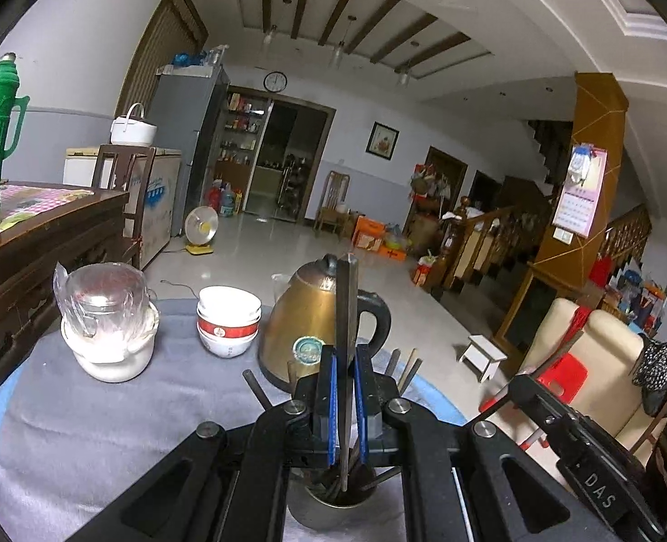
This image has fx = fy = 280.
Checking: how far is the metal cup located at (336, 509) from the brass kettle located at (309, 319)? Give it in m. Round it. Tell me briefly. Straight line: 0.3 m.
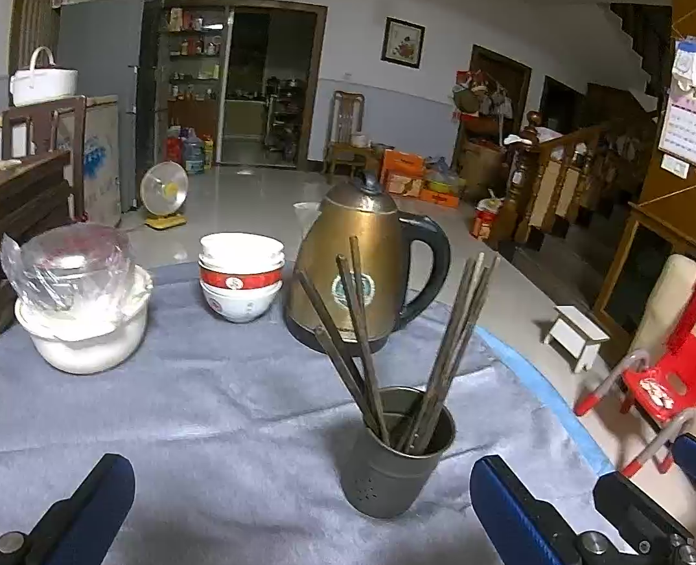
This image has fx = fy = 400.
Checking: how far is the dark grey utensil cup located at (394, 463) from the round table located at (184, 417)? Give it in m. Round it. Tell me briefly. Straight line: 0.2 m.
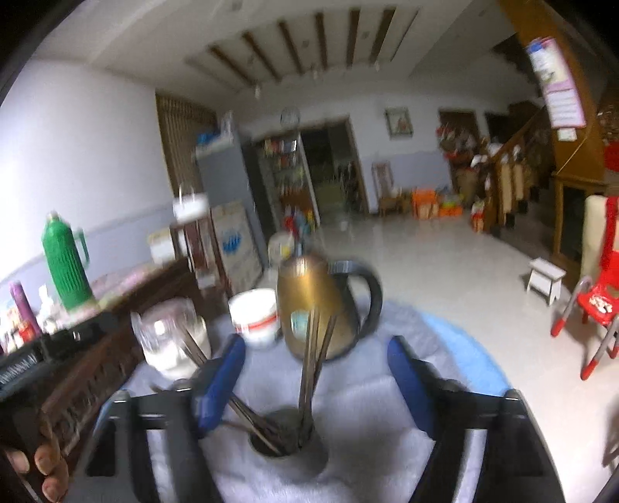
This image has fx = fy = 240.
Checking: how far is the chopsticks located at (308, 371) from pixel (168, 197)? Give it in m. Round it. Tell me briefly. Straight line: 2.5 m.
